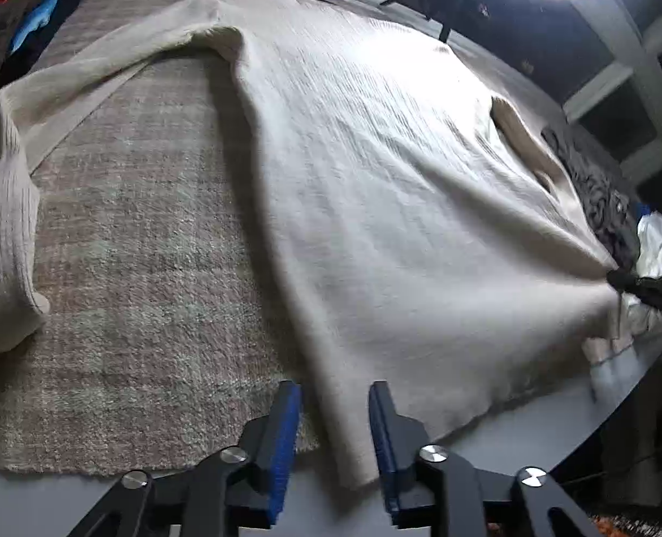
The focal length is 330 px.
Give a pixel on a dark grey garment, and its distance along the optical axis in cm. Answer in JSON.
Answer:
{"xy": [604, 197], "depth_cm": 43.0}

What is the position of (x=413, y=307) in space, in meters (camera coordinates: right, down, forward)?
(0.048, 0.022, 0.190)

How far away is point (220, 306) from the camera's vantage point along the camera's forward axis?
156 millimetres

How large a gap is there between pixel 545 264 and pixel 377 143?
0.601 feet

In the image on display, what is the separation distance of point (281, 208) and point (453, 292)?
0.121 meters

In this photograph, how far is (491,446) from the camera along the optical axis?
181mm

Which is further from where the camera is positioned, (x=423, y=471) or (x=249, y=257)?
(x=249, y=257)

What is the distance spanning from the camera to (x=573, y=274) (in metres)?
0.257

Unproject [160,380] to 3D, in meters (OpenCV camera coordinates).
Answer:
(-0.078, 0.049, 0.130)

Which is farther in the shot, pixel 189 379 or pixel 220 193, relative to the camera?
pixel 220 193

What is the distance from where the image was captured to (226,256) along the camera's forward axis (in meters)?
0.168

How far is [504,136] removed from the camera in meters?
0.376

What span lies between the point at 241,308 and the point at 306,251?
0.048 metres

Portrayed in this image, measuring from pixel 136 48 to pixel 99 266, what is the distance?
0.229 metres

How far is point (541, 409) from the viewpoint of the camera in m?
0.210

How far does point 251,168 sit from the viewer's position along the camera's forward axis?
199 mm

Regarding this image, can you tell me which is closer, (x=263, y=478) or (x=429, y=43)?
(x=263, y=478)

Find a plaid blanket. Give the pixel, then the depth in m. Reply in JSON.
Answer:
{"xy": [134, 283], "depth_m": 0.144}

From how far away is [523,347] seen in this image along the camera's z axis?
0.678 feet

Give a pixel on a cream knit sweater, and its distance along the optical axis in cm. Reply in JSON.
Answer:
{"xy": [393, 197], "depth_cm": 23.2}
